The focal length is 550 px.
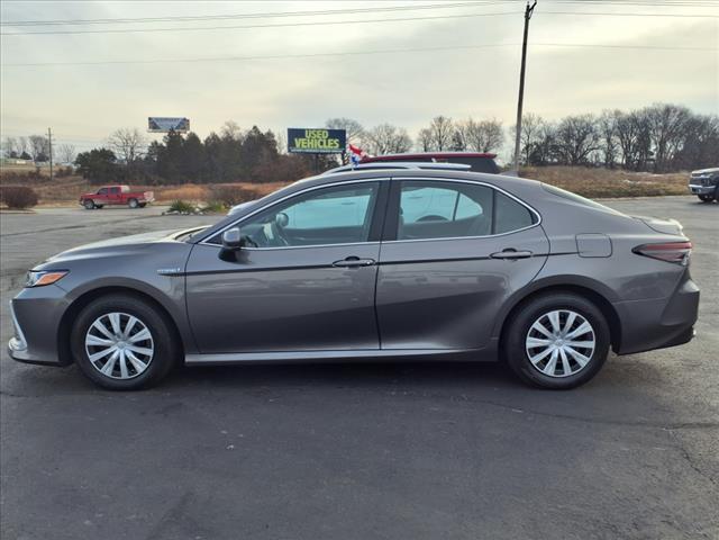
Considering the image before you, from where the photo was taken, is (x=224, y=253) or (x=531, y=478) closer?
(x=531, y=478)

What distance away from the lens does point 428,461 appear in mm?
3045

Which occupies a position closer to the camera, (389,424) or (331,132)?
(389,424)

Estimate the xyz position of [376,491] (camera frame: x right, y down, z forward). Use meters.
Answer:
(0.09, 1.13, 2.78)

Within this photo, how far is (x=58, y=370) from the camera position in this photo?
15.3ft

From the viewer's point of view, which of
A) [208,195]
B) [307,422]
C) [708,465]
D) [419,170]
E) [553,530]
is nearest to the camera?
[553,530]

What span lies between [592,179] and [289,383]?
46.5 m

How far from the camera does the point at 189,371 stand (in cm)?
456

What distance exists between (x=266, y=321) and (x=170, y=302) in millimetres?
728

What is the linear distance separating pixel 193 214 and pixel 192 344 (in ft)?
85.8

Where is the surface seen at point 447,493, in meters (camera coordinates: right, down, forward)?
(0.44, 1.12, 2.75)

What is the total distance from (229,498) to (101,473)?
0.82 metres

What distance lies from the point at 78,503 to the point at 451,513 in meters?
1.85

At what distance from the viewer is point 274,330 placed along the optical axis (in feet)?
13.1

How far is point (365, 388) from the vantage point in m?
4.10

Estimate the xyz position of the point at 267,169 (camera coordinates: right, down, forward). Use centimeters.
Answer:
(-1223, -1343, 7281)

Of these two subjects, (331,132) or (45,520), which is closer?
(45,520)

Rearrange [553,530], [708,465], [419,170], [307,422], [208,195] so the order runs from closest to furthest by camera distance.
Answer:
1. [553,530]
2. [708,465]
3. [307,422]
4. [419,170]
5. [208,195]

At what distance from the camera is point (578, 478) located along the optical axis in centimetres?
286

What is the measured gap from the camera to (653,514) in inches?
100

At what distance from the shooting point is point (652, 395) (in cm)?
390

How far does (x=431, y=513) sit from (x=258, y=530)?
0.81m

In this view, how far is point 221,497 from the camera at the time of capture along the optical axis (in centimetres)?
276
